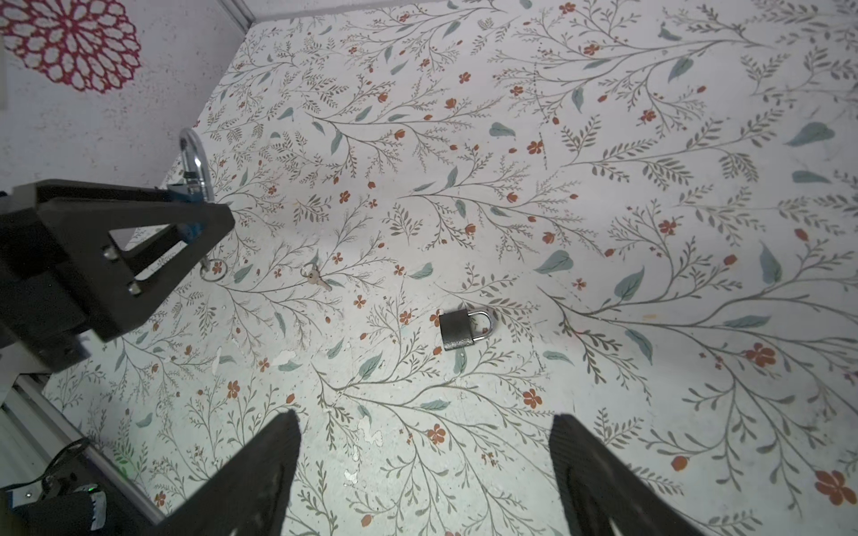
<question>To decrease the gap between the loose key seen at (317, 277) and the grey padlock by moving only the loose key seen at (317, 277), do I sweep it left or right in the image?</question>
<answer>right</answer>
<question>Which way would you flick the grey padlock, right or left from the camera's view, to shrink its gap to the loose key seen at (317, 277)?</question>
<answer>left</answer>
